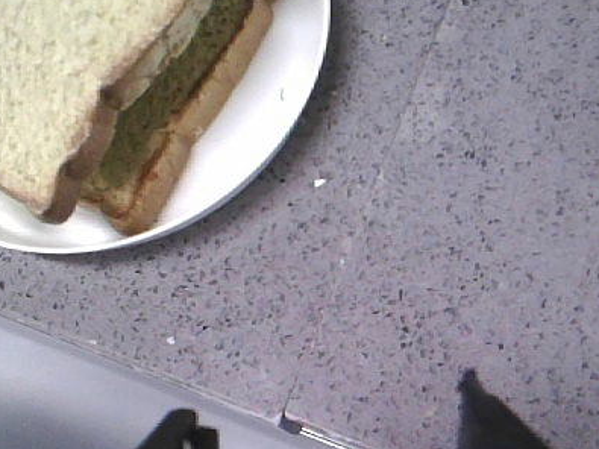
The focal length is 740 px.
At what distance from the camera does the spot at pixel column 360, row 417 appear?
248 mm.
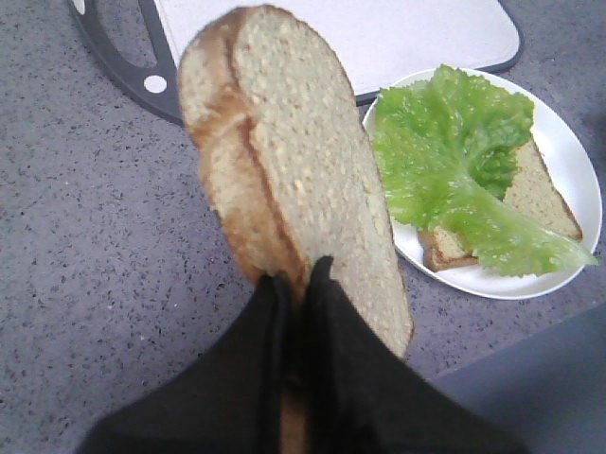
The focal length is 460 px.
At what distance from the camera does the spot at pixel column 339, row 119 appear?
155 mm.
